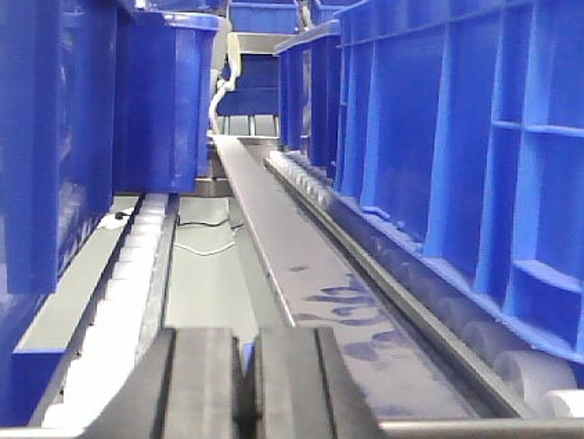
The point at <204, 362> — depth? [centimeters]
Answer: 9.7
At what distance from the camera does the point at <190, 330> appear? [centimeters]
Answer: 10.5
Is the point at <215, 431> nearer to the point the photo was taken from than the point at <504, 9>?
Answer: yes
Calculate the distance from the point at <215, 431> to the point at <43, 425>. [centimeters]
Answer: 19.5
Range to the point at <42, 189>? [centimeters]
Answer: 26.2
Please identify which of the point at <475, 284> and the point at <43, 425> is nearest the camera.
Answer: point at <43, 425>
